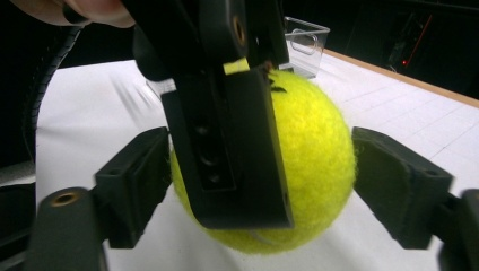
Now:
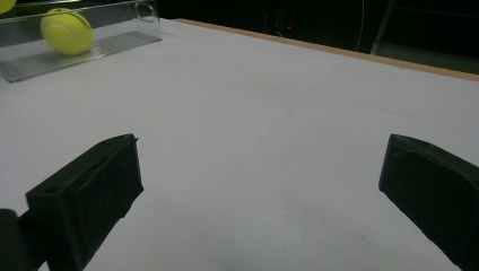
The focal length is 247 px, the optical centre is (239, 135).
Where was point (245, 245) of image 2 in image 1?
out of view
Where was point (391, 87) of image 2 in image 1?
out of view
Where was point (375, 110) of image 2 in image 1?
out of view
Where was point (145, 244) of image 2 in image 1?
out of view
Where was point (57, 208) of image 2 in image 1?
on the gripper
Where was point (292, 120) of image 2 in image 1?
out of view
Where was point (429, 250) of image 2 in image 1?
out of view
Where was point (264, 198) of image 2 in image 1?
out of view
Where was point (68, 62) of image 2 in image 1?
hidden
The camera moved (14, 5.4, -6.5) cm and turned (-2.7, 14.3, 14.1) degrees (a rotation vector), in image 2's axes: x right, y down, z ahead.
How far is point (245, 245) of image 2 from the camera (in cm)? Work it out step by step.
Same point in image 1: out of view, so can't triangulate
Depth ~ 14.3 cm
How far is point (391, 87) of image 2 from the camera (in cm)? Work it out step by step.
Same point in image 1: out of view, so can't triangulate
Depth ~ 31.3 cm
